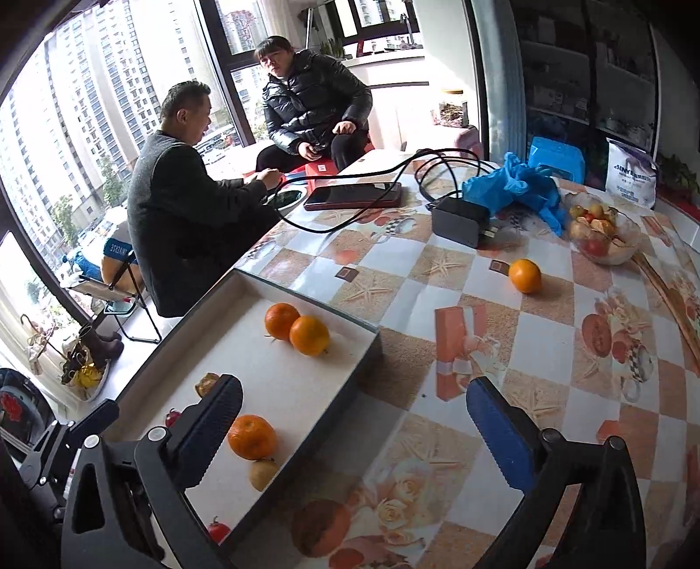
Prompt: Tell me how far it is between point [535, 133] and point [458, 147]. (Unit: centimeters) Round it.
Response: 78 centimeters

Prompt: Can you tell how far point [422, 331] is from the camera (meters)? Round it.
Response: 0.24 meters

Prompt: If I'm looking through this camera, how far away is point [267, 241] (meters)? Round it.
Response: 0.39 meters

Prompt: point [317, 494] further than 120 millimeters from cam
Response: yes

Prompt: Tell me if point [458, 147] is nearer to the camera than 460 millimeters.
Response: no

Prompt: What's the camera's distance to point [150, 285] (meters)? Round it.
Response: 0.75 meters

